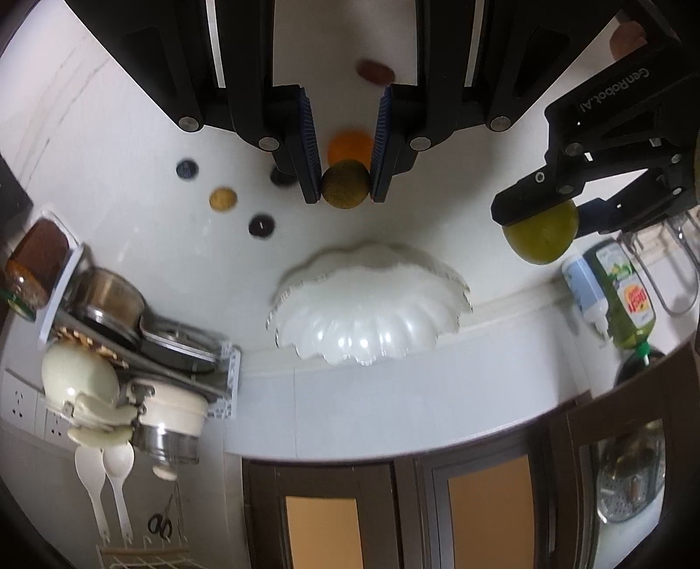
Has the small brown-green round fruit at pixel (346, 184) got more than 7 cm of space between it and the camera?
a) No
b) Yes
b
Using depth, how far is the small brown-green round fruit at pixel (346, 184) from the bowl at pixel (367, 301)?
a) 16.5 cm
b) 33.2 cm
b
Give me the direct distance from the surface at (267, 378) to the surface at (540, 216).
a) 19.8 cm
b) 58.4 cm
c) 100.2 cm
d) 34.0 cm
b
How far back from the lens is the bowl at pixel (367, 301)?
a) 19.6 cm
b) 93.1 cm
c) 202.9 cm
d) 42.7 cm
d
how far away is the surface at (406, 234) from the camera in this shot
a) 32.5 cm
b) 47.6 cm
a
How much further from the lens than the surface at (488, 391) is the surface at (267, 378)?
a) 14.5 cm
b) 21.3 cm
a
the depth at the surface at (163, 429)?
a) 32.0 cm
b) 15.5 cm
a
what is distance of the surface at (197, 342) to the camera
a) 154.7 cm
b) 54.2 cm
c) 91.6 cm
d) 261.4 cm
b
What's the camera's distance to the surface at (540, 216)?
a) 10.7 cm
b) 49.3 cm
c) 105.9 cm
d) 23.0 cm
a
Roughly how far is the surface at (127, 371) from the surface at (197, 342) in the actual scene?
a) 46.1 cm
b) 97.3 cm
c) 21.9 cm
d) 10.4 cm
c
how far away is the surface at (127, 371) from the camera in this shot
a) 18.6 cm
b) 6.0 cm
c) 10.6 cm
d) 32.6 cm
d
